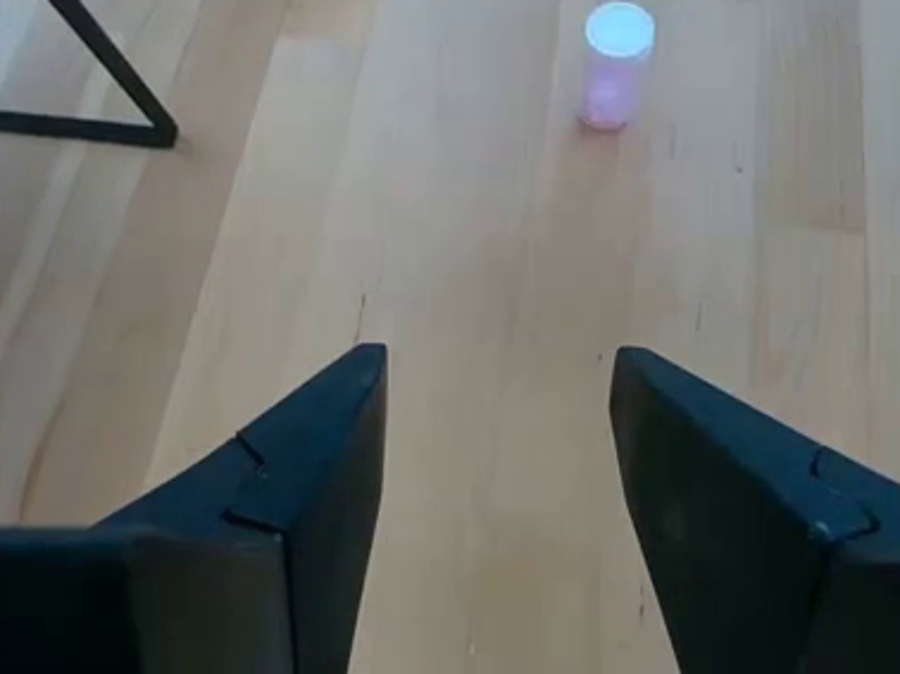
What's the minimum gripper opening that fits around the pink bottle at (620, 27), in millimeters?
Roughly 25 mm.

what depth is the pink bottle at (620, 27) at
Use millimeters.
306 mm from the camera.

